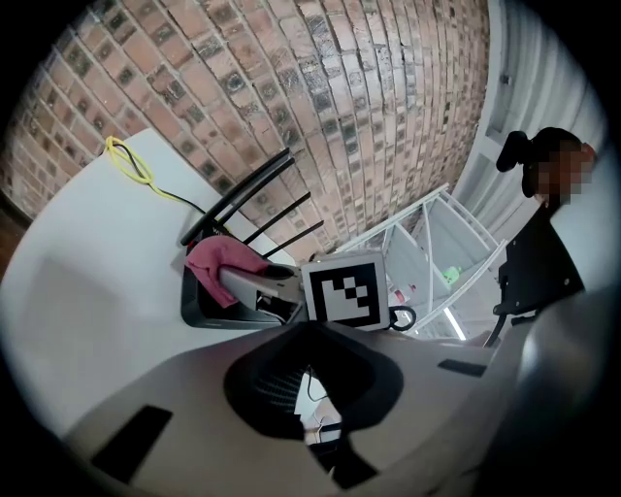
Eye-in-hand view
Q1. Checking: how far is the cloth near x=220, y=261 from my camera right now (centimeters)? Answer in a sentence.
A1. The distance between the lens and the cloth near x=220, y=261 is 17.0 cm.

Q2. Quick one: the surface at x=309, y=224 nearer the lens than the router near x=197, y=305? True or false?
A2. False.

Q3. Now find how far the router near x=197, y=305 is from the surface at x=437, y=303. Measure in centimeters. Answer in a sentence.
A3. The vector from the surface at x=437, y=303 to the router near x=197, y=305 has a length of 117.4 cm.

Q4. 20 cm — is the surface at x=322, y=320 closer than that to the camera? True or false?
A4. True.

